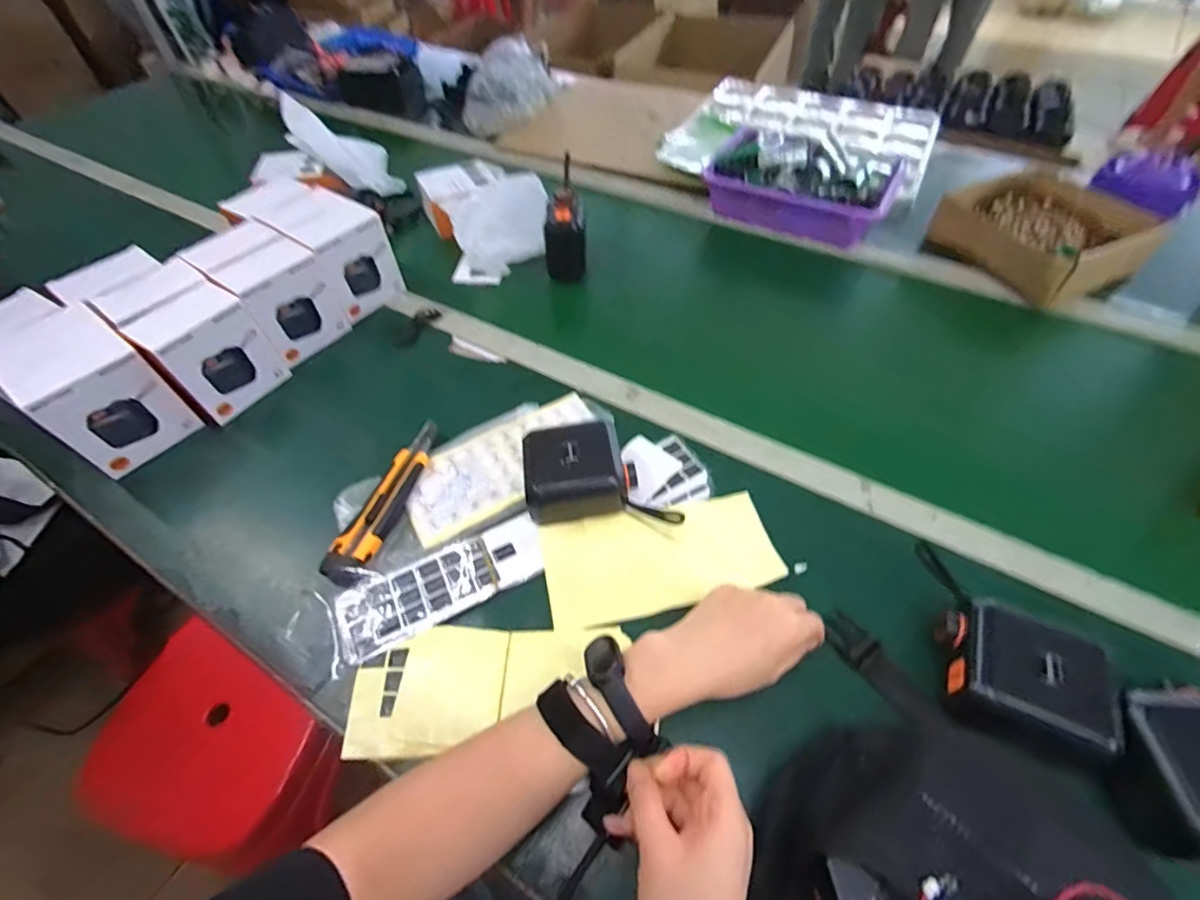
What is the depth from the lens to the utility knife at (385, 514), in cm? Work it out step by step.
Opposite edges: (434, 423), (333, 582)
Physical span across the view ≈ 18.4 cm
Apparent span = sqrt((434 - 333)^2 + (582 - 423)^2) = 188 px
Focal length ≈ 510 px
Depth = focal length * physical span / apparent span = 510 * 18.4 / 188 = 49.9 cm
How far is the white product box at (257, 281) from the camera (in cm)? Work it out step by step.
Opposite edges: (221, 233), (335, 342)
Physical span across the view ≈ 19.7 cm
Apparent span = sqrt((335 - 221)^2 + (342 - 233)^2) = 158 px
Depth = focal length * physical span / apparent span = 510 * 19.7 / 158 = 63.6 cm
